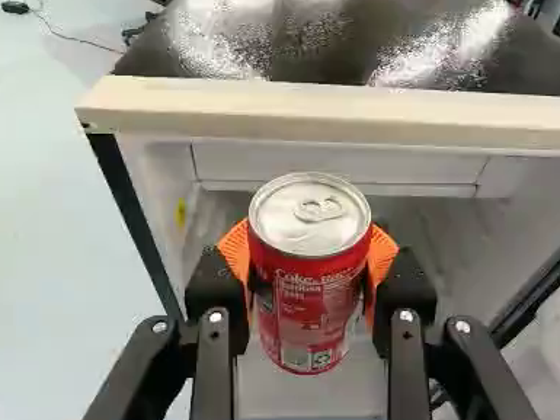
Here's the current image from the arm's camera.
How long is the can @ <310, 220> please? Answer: 4.3 in
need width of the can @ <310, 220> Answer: 1.8 in
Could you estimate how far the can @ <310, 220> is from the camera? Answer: 6.2 in
